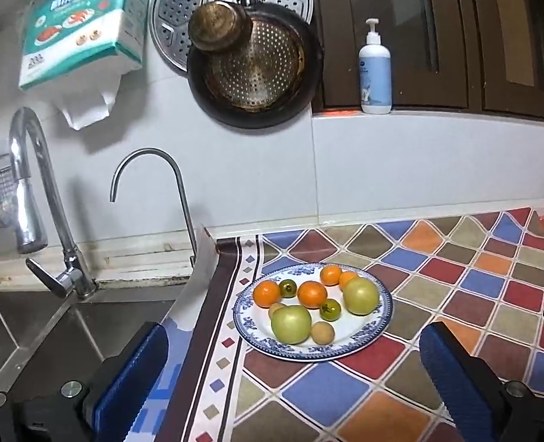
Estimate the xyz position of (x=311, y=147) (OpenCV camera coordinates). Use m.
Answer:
(0.071, -0.134, 0.546)

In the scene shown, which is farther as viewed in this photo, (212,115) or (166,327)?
(212,115)

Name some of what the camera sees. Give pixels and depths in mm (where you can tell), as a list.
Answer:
- small tan fruit [323,333]: 343 mm
- steel sink [11,348]
- pump bottle [375,71]: 495 mm
- tissue pack [84,31]: 358 mm
- blue-patterned white plate [368,338]: 332 mm

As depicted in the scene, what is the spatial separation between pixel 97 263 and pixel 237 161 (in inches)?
15.63

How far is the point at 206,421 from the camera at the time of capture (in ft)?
0.859

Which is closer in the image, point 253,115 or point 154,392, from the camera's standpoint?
point 154,392

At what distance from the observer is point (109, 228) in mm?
609

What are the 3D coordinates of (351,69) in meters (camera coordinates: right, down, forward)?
(0.153, -0.307, 0.552)

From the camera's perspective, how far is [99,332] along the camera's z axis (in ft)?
1.465

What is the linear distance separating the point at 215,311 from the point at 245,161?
27.1 centimetres

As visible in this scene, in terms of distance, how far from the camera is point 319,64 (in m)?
0.476

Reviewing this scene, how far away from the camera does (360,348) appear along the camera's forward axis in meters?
0.317

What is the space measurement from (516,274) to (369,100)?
41.4cm

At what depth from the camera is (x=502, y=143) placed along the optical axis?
0.523 m

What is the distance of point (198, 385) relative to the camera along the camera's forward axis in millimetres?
308

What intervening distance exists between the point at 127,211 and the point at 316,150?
399mm

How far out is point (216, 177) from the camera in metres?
0.569

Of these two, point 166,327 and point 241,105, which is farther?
point 241,105
